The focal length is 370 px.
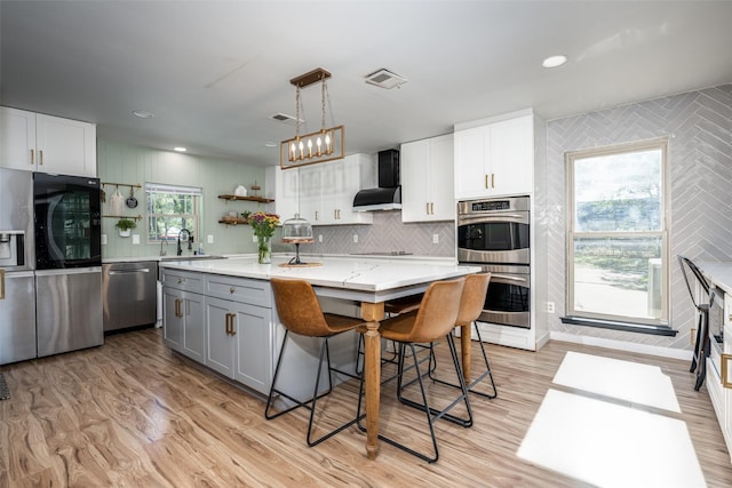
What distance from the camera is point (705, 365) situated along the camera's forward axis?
2666 millimetres

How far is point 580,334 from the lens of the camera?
3.88 m

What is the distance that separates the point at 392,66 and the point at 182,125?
102 inches

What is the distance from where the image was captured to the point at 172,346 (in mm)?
3408

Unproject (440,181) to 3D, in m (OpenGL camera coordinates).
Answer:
(0.95, 0.80, -4.68)

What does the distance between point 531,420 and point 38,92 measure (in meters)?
4.56

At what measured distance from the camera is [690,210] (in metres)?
3.32

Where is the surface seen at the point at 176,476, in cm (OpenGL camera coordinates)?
(-90, -111, -175)

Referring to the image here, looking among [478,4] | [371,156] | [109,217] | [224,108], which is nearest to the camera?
[478,4]

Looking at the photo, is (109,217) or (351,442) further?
(109,217)

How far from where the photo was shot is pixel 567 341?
3.94 metres

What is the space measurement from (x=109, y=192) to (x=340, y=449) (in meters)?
4.63

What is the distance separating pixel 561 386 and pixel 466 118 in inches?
107

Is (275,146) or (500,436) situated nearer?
(500,436)

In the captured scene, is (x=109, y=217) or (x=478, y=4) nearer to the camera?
(x=478, y=4)

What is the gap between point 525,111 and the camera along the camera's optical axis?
144 inches

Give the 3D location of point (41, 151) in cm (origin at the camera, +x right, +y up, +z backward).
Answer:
(-321, 92, -364)

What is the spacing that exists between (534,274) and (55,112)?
5015 mm

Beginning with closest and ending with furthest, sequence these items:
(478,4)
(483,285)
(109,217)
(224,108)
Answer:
(478,4) < (483,285) < (224,108) < (109,217)

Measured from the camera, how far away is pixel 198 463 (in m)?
1.85

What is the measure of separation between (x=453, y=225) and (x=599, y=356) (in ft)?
7.09

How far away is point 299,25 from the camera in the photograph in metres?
2.21

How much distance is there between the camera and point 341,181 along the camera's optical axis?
585 cm
